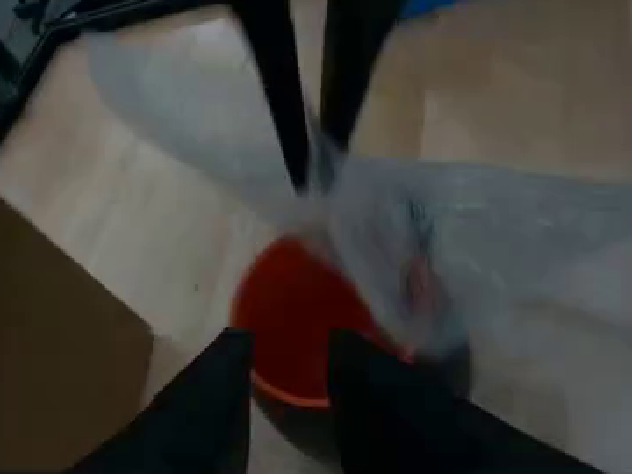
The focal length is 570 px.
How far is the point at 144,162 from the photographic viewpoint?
507 millimetres

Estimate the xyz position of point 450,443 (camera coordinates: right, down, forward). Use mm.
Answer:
(15, 23, 65)

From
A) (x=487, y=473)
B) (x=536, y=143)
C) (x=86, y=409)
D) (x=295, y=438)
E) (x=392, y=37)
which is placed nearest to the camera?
(x=487, y=473)

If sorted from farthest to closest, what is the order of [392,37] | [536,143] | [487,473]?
[392,37] > [536,143] > [487,473]

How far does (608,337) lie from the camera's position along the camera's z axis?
29.9 cm

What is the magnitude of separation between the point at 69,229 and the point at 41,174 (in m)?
0.105

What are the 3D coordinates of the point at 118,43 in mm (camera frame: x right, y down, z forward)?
(-235, -231, 655)

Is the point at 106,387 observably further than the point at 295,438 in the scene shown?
Yes

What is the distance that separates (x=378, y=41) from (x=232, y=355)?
0.102 metres

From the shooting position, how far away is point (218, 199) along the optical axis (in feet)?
1.465

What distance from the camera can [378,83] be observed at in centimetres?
46.4

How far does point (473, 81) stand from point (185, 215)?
23.6 centimetres

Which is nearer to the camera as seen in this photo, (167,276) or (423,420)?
(423,420)

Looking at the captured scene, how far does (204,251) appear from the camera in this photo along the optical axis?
41.8 cm

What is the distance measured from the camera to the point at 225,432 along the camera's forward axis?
6.4cm

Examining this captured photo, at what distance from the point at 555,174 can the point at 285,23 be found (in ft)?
0.847

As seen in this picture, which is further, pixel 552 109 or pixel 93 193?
pixel 93 193

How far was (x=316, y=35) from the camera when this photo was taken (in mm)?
527

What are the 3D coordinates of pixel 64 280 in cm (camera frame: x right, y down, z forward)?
(-14.1, 2.4, 30.1)

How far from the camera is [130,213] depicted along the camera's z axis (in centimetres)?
47.2

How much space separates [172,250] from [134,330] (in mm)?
87

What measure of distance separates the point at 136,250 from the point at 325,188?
0.302 m

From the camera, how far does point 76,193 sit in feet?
1.683
